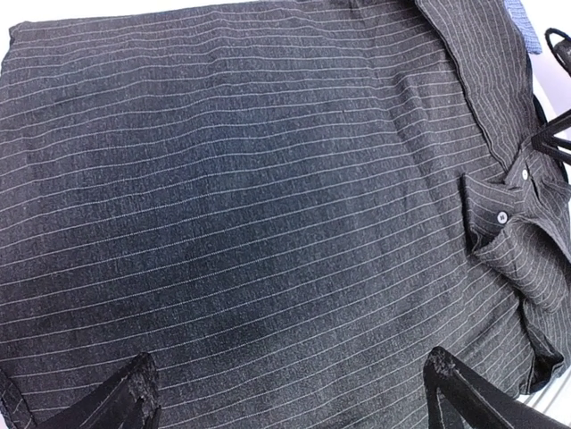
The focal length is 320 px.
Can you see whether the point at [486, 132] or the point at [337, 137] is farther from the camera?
the point at [486, 132]
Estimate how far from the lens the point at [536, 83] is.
16.7 in
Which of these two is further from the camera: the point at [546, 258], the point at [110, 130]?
the point at [546, 258]
